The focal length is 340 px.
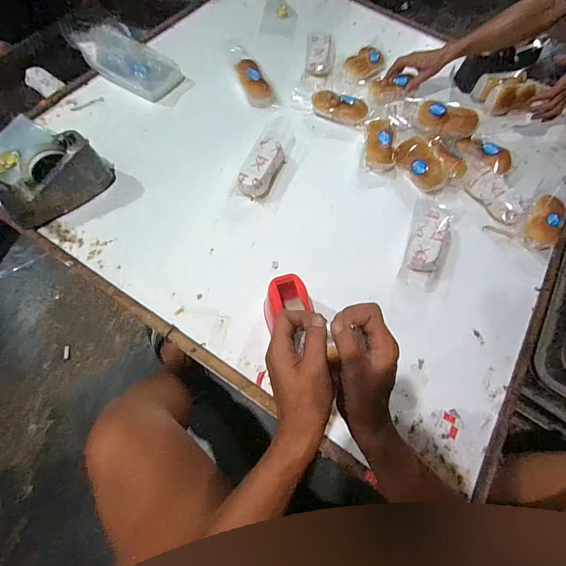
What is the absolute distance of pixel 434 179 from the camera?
2.465 feet

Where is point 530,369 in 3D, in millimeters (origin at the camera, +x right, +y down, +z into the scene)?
(522, 182, 704)

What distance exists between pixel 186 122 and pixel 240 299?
48.9 cm

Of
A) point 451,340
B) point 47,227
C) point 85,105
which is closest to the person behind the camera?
point 451,340

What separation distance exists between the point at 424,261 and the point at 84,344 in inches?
32.96

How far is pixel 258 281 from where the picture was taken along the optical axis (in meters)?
0.67

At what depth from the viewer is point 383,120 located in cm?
82.7

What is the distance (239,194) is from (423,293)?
1.452 feet

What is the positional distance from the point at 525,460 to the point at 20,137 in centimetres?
119.5

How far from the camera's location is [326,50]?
2.997 feet

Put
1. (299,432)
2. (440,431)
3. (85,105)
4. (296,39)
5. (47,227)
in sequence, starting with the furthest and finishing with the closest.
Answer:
1. (296,39)
2. (85,105)
3. (47,227)
4. (440,431)
5. (299,432)

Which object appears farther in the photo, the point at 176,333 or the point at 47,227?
the point at 47,227

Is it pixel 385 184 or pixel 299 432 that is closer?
pixel 299 432

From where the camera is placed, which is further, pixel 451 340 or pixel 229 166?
pixel 229 166

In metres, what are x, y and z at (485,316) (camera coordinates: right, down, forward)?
(0.399, 0.064, 0.654)

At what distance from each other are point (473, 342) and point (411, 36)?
102.5 cm

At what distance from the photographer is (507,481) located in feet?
1.75

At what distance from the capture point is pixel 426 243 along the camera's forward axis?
66.9 cm

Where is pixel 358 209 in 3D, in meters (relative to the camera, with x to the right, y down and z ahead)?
(0.172, -0.169, 0.757)

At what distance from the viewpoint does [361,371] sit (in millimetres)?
330

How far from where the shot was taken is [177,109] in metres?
0.85

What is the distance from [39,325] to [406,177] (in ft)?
3.35

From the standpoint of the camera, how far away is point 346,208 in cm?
75.8
